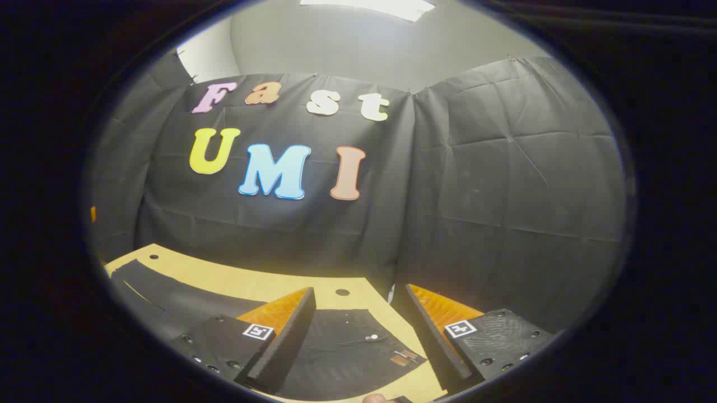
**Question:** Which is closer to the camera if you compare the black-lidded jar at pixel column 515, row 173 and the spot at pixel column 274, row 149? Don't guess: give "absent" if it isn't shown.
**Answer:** absent

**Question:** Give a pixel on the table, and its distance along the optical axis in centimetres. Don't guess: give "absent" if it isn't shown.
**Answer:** column 263, row 282, 54.9 centimetres

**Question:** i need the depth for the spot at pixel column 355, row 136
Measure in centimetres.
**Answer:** 90.7

